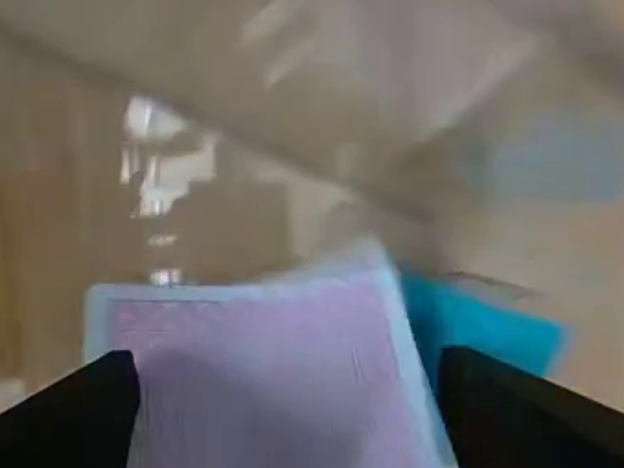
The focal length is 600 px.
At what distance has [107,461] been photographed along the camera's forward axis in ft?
0.273

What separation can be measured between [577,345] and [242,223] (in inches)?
4.24

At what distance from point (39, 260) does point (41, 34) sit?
43 mm

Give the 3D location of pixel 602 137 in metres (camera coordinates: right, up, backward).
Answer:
(0.074, 0.025, -0.166)

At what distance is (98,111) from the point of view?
11.3 centimetres

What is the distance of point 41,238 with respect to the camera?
0.112 metres

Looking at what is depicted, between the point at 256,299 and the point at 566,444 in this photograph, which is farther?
the point at 256,299

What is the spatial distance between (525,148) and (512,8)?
1.29 inches

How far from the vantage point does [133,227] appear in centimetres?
11.9

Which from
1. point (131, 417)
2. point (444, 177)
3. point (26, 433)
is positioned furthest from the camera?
point (444, 177)

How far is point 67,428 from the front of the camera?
0.227 feet

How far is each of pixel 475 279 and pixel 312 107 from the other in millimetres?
63

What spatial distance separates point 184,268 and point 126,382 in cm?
3.6

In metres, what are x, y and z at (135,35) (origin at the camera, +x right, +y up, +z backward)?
(-0.034, 0.038, -0.113)

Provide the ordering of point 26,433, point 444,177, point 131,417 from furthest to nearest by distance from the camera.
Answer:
point 444,177 > point 131,417 > point 26,433

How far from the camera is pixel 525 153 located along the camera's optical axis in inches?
6.17

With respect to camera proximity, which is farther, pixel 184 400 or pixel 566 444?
pixel 184 400

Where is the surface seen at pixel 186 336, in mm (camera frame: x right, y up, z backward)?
(-26, -21, -120)

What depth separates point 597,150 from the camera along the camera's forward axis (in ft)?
0.546

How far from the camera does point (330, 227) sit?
138mm

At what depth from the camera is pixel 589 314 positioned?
0.177 meters

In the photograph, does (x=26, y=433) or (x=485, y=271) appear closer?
(x=26, y=433)

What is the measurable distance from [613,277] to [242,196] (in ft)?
0.371
